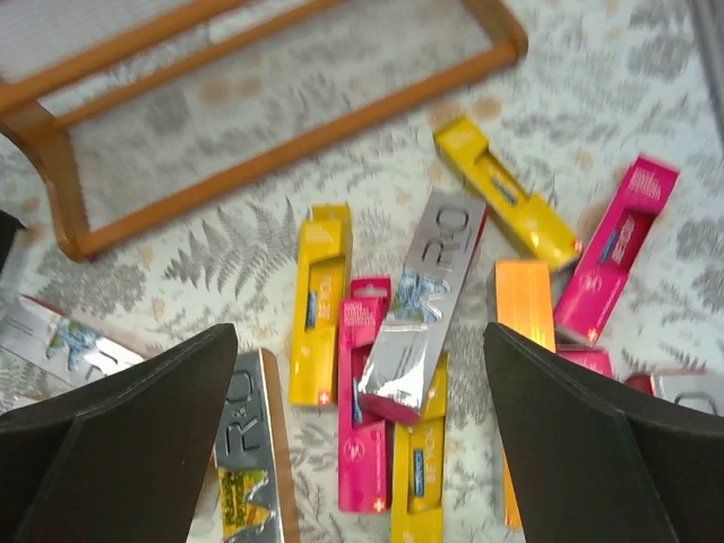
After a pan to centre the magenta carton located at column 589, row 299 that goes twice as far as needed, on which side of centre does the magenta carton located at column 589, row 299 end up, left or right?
Left
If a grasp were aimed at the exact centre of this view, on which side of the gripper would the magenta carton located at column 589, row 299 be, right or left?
Right
